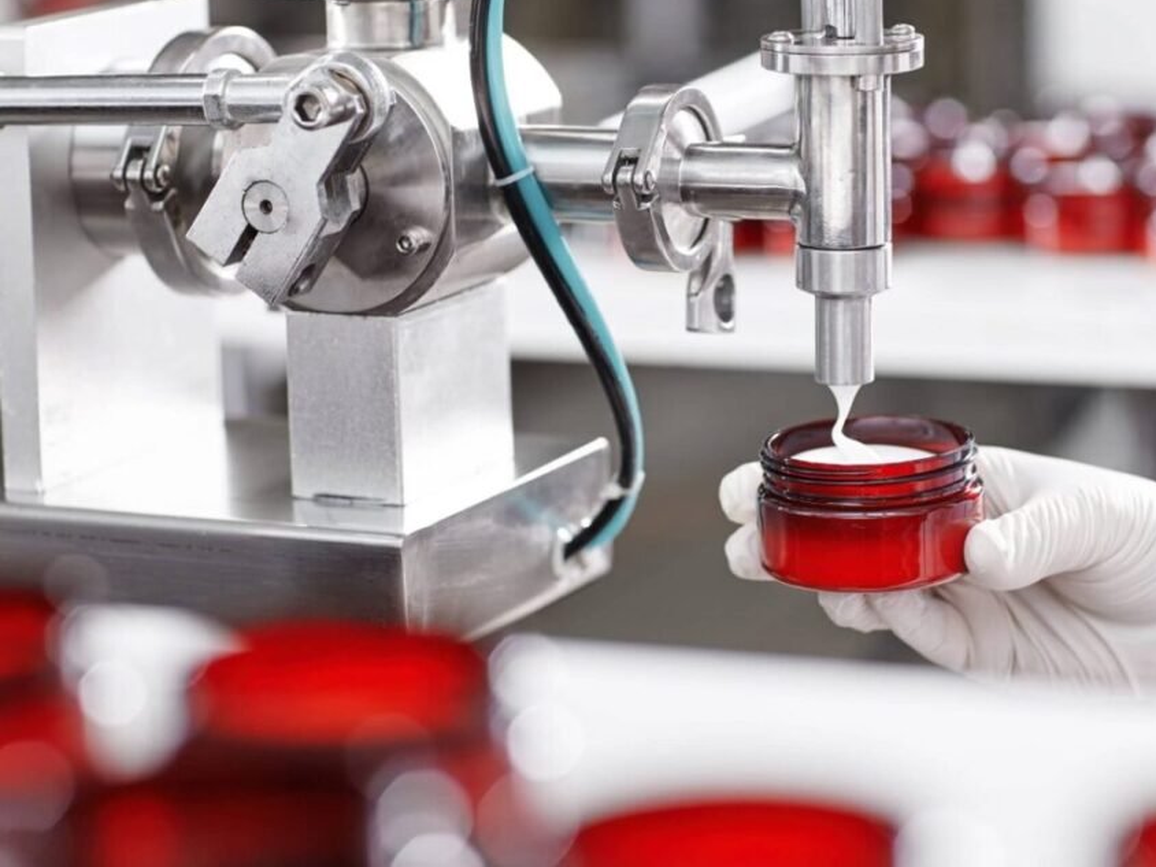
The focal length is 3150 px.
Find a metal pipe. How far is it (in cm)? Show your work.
Location: (682, 181)
Edge pixels: (533, 166), (803, 186)
Span in the image = sqrt((803 - 533)^2 + (186 - 166)^2) = 271 px
Actual span ≈ 7.7 cm
Depth = focal length * actual span / span in the image = 3150 * 7.7 / 271 = 89.5 cm
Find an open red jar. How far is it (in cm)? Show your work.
Location: (869, 506)
Edge pixels: (759, 522), (981, 492)
Span in the image = sqrt((981 - 759)^2 + (522 - 492)^2) = 224 px
Actual span ≈ 6.5 cm
Depth = focal length * actual span / span in the image = 3150 * 6.5 / 224 = 91.4 cm
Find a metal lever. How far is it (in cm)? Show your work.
Location: (297, 181)
Edge pixels: (241, 281), (367, 63)
Span in the image = sqrt((367 - 241)^2 + (281 - 63)^2) = 252 px
Actual span ≈ 7.1 cm
Depth = focal length * actual span / span in the image = 3150 * 7.1 / 252 = 88.8 cm
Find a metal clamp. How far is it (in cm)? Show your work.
Location: (182, 165)
Edge pixels: (163, 280), (208, 30)
Span in the image = sqrt((208 - 163)^2 + (280 - 30)^2) = 254 px
Actual span ≈ 7.7 cm
Depth = focal length * actual span / span in the image = 3150 * 7.7 / 254 = 95.5 cm
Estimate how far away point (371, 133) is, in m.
0.880
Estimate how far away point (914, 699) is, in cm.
88.5
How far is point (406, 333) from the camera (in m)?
0.925
